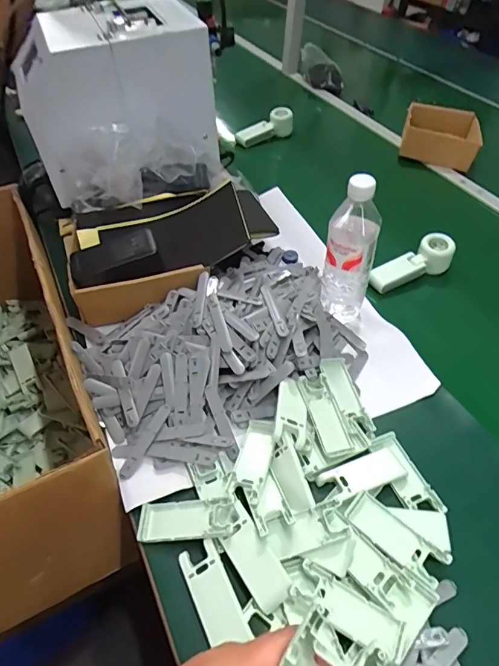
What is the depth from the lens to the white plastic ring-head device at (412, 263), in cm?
75.5
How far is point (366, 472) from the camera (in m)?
0.498
